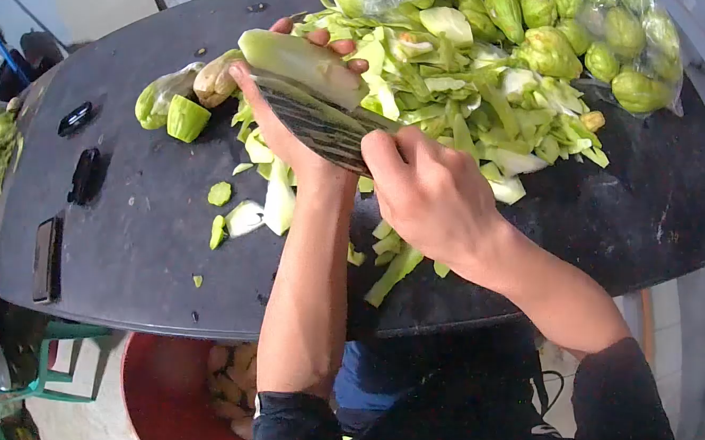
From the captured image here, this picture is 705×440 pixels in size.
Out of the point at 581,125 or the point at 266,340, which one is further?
the point at 581,125

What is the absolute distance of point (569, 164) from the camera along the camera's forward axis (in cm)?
37.8

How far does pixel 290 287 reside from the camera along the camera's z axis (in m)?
0.265

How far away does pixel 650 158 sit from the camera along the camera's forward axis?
14.46 inches

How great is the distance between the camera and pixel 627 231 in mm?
335

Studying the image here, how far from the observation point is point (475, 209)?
214 mm

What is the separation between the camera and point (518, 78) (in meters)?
0.385

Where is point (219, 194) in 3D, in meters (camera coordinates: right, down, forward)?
(-0.174, -0.032, 0.399)

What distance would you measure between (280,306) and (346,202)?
10.7 centimetres

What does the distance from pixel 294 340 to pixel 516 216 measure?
0.293m

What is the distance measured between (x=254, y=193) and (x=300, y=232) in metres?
0.173

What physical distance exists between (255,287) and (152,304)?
0.164 meters

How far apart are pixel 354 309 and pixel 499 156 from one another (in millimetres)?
264

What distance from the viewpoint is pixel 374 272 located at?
35.7 centimetres

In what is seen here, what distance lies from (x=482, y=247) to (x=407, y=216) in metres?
0.067

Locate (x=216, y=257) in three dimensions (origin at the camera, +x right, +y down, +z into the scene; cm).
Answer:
(-17.0, 4.7, 37.9)

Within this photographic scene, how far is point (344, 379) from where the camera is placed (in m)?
0.453

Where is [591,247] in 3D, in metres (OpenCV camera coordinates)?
(0.305, 0.038, 0.335)

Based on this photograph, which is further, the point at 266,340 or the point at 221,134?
the point at 221,134

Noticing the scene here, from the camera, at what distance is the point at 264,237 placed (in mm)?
384
